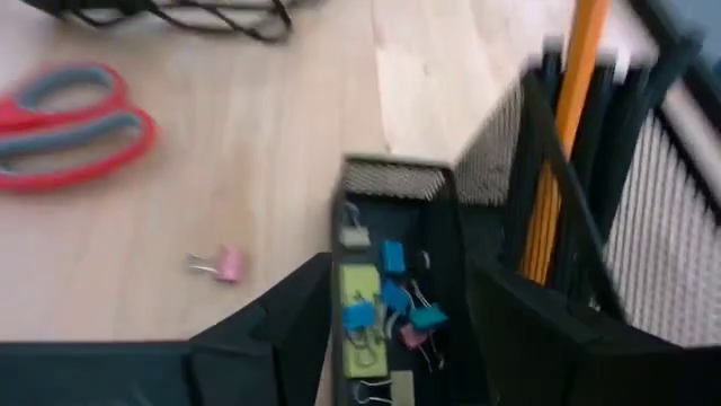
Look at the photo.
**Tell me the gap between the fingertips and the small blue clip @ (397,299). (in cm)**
6.7 centimeters

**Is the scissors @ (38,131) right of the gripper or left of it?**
Left

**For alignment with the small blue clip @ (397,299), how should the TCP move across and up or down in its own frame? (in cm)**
0.6 centimeters to the right, then 4.5 centimeters down

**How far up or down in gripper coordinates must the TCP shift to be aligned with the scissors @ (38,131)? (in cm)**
2.9 centimeters up

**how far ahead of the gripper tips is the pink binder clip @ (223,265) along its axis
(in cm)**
4.9 centimeters

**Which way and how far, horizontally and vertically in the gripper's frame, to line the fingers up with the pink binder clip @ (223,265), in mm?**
73 millimeters to the left, then 28 millimeters down

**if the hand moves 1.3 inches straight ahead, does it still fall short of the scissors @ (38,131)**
Yes

